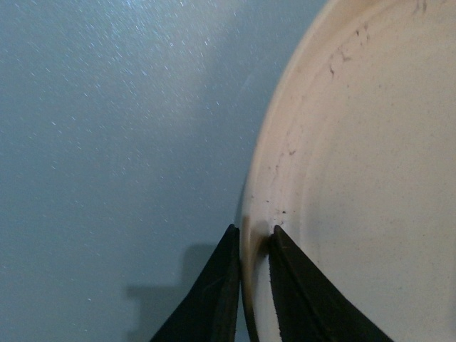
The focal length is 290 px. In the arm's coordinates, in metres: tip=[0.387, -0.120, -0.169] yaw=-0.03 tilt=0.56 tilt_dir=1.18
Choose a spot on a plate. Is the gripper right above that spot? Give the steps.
Plate: at (356, 179)
Spot straight below the gripper: (252, 234)
Error right in the image ≈ 0.041 m
Error up in the image ≈ 0.021 m
Image right, in the arm's axes = (cos(yaw), sin(yaw)) = (cos(-0.03), sin(-0.03)) = (1.000, -0.030)
Image up, in the arm's axes = (-sin(yaw), cos(yaw)) = (0.030, 1.000)
Move = error right · image right + error up · image up = 0.041 · (1.000, -0.030) + 0.021 · (0.030, 1.000) = (0.042, 0.020) m
New position = tip + move = (0.387, -0.120) + (0.042, 0.020) = (0.429, -0.100) m
Distance to move = √(0.042² + 0.020²) = 0.047 m
Lined up (within 0.02 m)? 0.047 ≥ 0.02, so no
